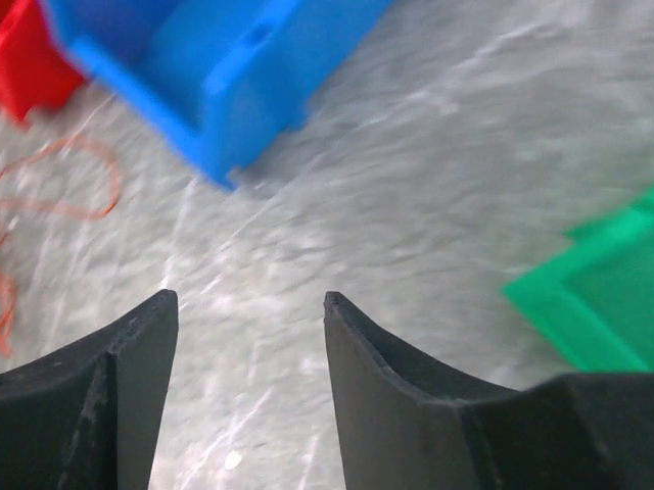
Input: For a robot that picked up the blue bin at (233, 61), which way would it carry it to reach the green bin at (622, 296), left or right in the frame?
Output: right
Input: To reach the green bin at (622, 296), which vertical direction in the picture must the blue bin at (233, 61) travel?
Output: down
